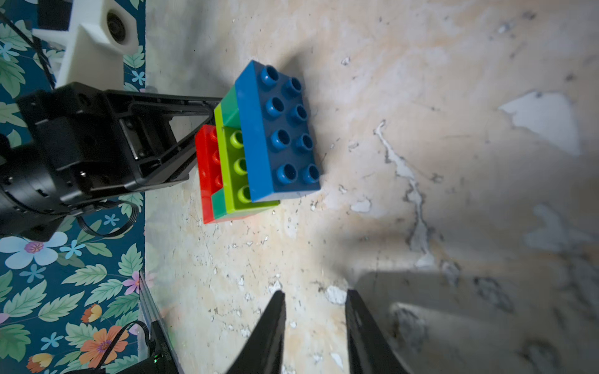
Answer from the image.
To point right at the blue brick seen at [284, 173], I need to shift 1cm left and 5cm up.
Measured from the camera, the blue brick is 9cm away.
